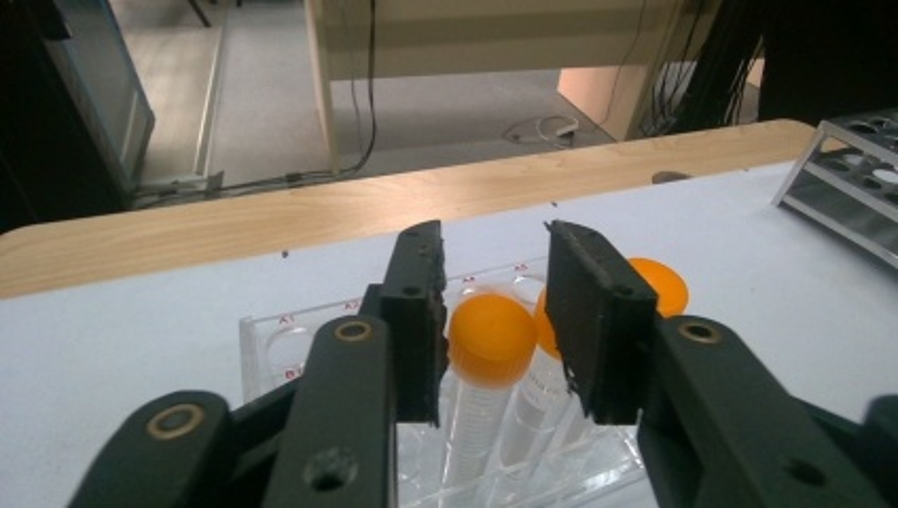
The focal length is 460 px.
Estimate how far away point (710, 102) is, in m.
1.339
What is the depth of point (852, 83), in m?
1.015
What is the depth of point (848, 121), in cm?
32.5
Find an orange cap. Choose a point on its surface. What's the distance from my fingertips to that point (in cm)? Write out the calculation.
Where the fingertips would meet: pixel (489, 262), depth ≈ 11.2 cm
Orange cap: pixel (490, 324), depth ≈ 9.5 cm
Ahead = object depth - fingertip depth = 9.5 - 11.2 = -1.7 cm
Right of the fingertips ≈ -0.1 cm
Down from the fingertips ≈ 1.3 cm
Total distance = sqrt(ahead^2 + right^2 + down^2) = sqrt((-1.7)^2 + (-0.1)^2 + 1.3^2) = 2.1 cm
